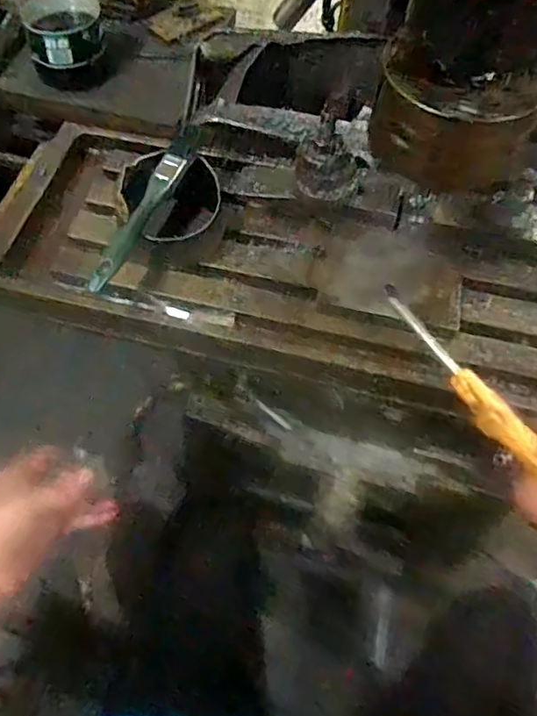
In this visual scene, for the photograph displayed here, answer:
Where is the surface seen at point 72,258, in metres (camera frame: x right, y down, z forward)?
(-0.200, -0.102, 0.581)

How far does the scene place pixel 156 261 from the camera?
0.575 metres

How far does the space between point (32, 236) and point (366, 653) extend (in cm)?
57.9

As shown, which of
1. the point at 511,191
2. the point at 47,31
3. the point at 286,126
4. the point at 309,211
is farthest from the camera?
the point at 47,31

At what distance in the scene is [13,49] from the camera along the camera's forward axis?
4.479 ft

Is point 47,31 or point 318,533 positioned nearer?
point 318,533

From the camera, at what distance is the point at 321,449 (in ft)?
2.206

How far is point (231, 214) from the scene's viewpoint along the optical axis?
24.02 inches

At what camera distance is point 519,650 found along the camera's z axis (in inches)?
27.04

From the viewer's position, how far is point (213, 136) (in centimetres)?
65.6

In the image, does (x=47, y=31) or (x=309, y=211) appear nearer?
(x=309, y=211)

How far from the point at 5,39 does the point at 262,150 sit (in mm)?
1080

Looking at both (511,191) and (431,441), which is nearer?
(511,191)

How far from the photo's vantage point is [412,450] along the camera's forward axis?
67.6 centimetres

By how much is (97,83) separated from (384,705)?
1.390m

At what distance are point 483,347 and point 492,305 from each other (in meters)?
0.046

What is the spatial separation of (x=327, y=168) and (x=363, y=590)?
452 millimetres

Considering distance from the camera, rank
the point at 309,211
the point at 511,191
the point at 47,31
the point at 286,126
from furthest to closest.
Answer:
the point at 47,31 > the point at 286,126 > the point at 309,211 > the point at 511,191

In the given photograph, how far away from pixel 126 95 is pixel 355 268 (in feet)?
3.820

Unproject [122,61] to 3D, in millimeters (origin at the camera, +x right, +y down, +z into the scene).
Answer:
(-366, -744, 1387)

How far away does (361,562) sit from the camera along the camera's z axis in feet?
2.240

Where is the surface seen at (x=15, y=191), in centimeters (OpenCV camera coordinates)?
(-28.3, -18.7, 62.7)

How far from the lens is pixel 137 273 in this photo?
563 millimetres
